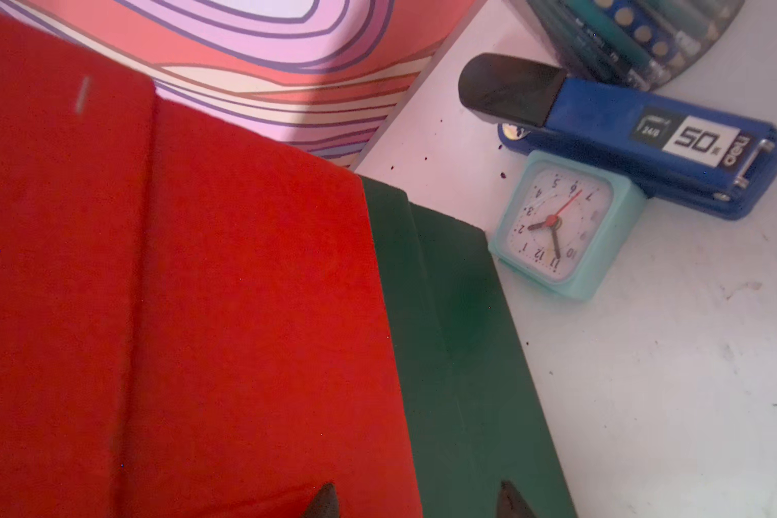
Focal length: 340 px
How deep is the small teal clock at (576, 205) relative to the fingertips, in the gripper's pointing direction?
Roughly 11.9 cm.

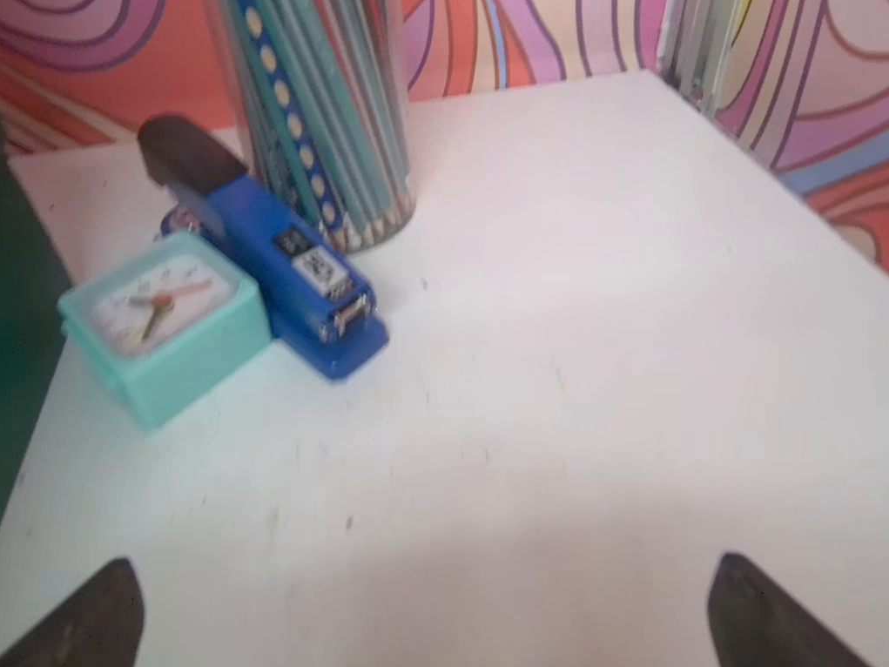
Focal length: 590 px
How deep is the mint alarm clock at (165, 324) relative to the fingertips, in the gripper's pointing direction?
Roughly 12.7 cm.

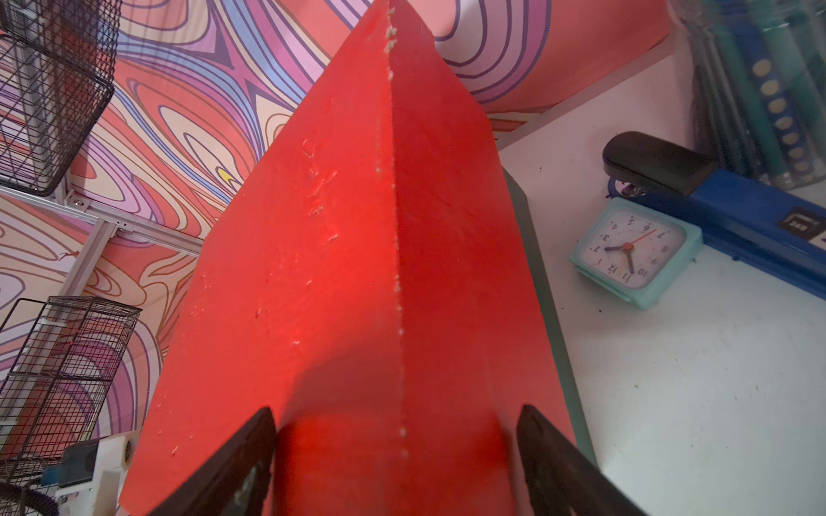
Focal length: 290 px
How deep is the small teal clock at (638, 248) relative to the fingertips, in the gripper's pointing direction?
Roughly 13.5 cm.

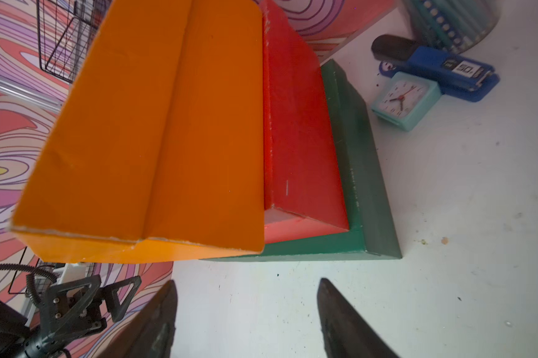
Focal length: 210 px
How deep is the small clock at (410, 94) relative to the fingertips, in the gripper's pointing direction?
Roughly 24.7 cm.

